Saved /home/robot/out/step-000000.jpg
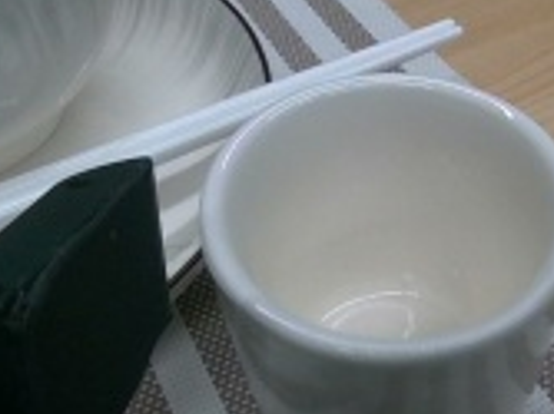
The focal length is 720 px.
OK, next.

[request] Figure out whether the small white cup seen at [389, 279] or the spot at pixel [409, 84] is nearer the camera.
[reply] the spot at pixel [409, 84]
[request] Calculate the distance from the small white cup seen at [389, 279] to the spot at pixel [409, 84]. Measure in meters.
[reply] 0.053 metres
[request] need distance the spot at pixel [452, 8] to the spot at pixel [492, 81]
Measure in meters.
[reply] 0.045 metres
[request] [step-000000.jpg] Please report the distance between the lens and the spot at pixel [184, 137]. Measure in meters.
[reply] 0.182 metres
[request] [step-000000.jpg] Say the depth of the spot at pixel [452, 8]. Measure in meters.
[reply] 0.271 metres
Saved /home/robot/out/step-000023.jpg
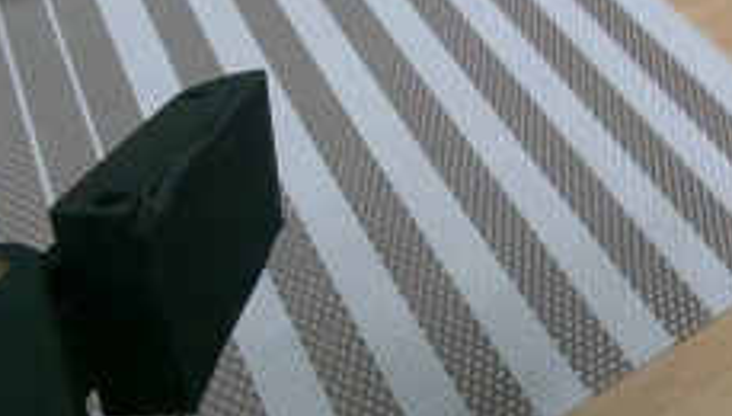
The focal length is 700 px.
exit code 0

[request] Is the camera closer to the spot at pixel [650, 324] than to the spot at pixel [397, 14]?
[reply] yes
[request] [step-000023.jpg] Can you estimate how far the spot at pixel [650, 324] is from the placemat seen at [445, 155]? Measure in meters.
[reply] 0.063 metres
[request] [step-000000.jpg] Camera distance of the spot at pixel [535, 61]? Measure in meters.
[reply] 0.245 metres
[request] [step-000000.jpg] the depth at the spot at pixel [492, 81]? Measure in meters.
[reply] 0.241 metres
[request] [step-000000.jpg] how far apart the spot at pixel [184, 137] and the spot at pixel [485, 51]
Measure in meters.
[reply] 0.126 metres
